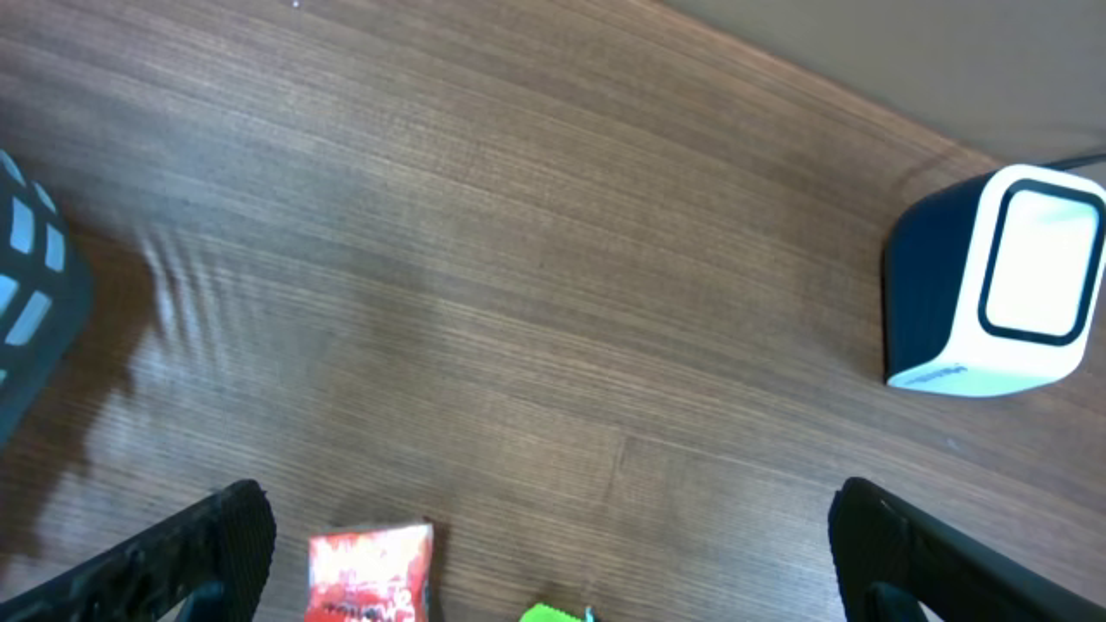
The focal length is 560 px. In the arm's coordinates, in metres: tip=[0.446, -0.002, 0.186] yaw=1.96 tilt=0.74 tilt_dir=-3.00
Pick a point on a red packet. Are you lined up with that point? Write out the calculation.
Red packet: pixel (370, 564)
Going straight down, the gripper lands at: (464, 474)
Offset right in the image ≈ -0.040 m
Offset up in the image ≈ -0.035 m
Image right, in the arm's axes = (cos(yaw), sin(yaw)) = (cos(1.96), sin(1.96)) = (-0.379, 0.925)
Image up, in the arm's axes = (-sin(yaw), cos(yaw)) = (-0.925, -0.379)
Move = offset right × image right + offset up × image up = -0.040 × (-0.379, 0.925) + (-0.035) × (-0.925, -0.379) = (0.048, -0.024) m
New position = tip + move = (0.446, -0.002) + (0.048, -0.024) = (0.494, -0.026) m
Distance to move = √(0.048² + (-0.024)²) = 0.054 m
Lined up (within 0.02 m)? 0.054 ≥ 0.02, so no
